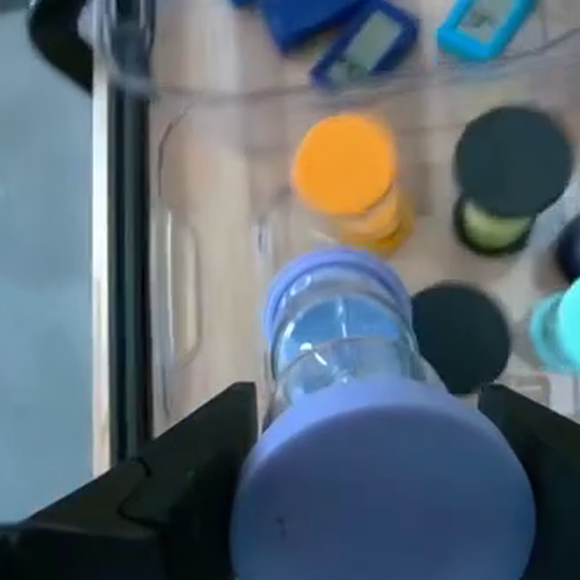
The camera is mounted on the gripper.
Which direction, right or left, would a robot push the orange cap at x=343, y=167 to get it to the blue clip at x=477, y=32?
right
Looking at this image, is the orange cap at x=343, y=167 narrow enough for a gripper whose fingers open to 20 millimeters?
no
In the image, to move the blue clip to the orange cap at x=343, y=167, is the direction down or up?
down
